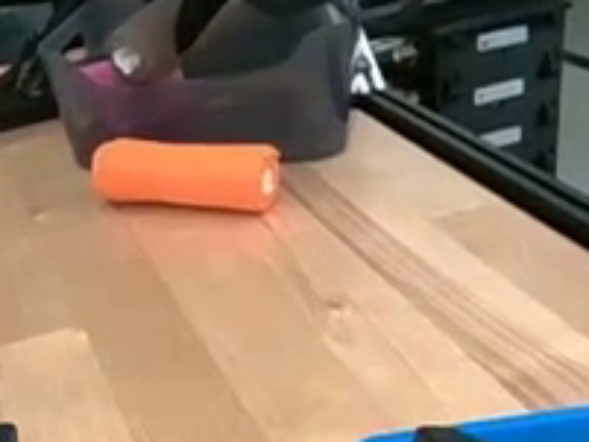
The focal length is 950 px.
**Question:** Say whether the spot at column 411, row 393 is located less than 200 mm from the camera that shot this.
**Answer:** No

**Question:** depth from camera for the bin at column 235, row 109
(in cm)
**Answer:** The estimated depth of the bin at column 235, row 109 from the camera is 60.3 cm.

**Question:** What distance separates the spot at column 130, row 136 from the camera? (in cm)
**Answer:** The camera sees the spot at column 130, row 136 at a depth of 61.8 cm.

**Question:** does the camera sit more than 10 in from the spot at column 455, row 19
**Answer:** Yes

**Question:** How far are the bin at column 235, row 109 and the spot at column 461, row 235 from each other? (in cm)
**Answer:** From the bin at column 235, row 109 to the spot at column 461, row 235 it is 16.5 cm.

